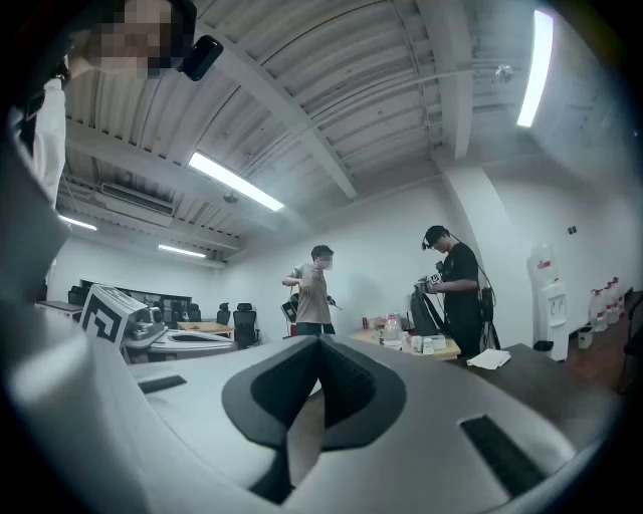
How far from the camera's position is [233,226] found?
2964 mm

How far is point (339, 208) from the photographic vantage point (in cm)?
215.6

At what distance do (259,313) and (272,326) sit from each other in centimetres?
43.0

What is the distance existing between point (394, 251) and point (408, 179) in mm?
977

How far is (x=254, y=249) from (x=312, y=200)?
1696 mm

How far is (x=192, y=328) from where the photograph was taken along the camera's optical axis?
5.193 feet

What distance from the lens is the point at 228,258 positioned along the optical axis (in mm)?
3723

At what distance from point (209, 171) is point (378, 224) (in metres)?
1.966

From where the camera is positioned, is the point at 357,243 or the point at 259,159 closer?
the point at 259,159

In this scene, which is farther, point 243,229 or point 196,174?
point 243,229

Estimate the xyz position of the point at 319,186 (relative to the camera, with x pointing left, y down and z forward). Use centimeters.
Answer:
(1.1, -102.9, 214.8)

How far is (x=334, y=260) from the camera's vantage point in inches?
84.13

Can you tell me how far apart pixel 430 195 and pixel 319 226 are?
1628 millimetres

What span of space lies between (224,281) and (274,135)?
3764mm

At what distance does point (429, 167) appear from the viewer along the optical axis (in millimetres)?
1554

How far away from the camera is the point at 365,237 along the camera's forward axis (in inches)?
77.29

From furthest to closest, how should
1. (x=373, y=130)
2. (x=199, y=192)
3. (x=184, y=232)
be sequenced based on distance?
(x=184, y=232) > (x=199, y=192) > (x=373, y=130)

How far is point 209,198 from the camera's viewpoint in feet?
5.675

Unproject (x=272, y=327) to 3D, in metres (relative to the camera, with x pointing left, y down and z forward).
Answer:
(0.861, 1.314, 2.498)

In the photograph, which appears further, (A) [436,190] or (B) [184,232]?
(B) [184,232]

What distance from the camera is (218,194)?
5.984 ft

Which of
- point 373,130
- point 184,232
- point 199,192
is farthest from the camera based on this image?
point 184,232

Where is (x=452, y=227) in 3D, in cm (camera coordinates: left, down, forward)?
(-151.9, -31.7, 140.5)
